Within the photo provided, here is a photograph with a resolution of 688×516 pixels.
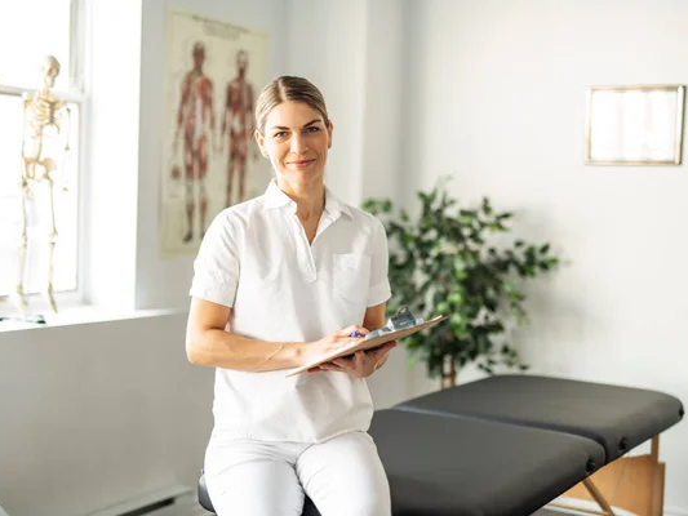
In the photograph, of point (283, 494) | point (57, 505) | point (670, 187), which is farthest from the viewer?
point (670, 187)

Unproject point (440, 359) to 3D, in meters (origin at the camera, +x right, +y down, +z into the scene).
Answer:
(0.40, 0.41, 4.07)

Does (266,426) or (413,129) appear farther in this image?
(413,129)

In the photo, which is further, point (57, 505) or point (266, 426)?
point (57, 505)

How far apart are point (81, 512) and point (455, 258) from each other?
1683 mm

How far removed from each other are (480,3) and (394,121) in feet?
2.06

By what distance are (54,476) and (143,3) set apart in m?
1.61

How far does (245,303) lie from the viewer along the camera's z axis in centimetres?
206

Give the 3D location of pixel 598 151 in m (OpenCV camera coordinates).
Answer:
(1.03, -0.43, 4.02)

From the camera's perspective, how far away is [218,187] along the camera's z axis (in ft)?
12.7

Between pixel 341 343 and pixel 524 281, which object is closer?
pixel 341 343

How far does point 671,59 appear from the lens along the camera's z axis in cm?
385

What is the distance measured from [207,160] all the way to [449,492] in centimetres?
198

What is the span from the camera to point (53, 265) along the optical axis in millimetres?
3357

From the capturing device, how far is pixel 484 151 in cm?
428

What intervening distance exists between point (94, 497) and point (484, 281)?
169cm

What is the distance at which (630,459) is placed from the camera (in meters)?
3.51

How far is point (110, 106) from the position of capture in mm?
3516

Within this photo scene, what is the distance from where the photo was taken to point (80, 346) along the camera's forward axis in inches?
125

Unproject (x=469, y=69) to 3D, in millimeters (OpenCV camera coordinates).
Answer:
(543, -821, 4310)

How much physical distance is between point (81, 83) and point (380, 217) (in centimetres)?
145

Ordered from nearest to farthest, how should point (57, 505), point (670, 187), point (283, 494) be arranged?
point (283, 494) < point (57, 505) < point (670, 187)

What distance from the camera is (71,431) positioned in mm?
3168
